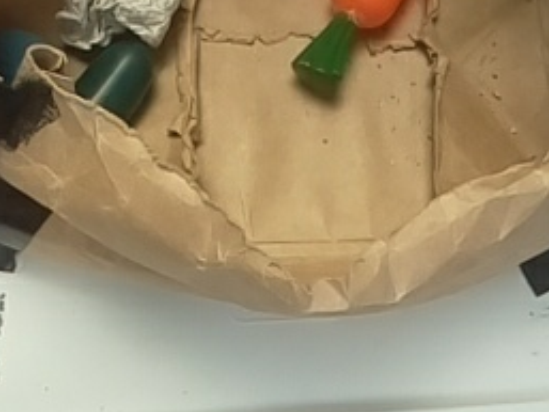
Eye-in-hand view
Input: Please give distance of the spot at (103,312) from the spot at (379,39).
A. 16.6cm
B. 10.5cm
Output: A
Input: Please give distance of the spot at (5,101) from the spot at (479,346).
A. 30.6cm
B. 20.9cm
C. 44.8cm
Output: B
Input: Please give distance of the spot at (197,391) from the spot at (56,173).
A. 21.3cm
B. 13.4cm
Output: B
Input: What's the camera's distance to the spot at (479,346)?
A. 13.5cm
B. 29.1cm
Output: B
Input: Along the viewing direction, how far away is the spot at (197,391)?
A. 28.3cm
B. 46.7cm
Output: A
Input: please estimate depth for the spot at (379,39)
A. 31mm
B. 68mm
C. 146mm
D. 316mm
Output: D
